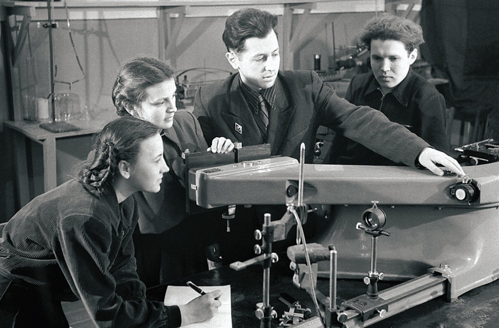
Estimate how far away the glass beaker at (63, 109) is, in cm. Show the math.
Edges: (60, 93), (63, 121)
Actual size ≈ 15.9 cm
Apparent size = √((63 − 60)² + (121 − 93)²) = 28 px
Focal length ≈ 600 px
Depth = focal length × actual size / apparent size = 600 × 15.9 / 28 = 340.7 cm
